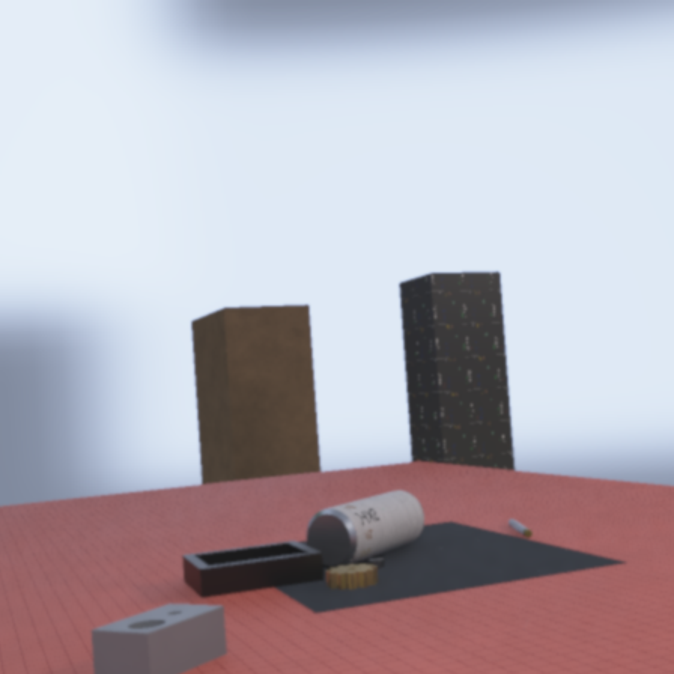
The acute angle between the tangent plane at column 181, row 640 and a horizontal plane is 90 degrees.
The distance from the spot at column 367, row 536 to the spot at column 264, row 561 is 10.7 cm.
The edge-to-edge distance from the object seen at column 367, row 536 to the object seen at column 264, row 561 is 0.4 cm.
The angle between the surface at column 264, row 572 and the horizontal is 90 degrees.
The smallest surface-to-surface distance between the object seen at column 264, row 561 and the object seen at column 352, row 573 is 1.8 cm.
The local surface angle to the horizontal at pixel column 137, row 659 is 90 degrees.
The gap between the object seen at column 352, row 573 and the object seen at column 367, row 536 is 4.3 cm.
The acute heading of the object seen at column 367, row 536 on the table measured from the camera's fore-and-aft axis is 32 degrees.
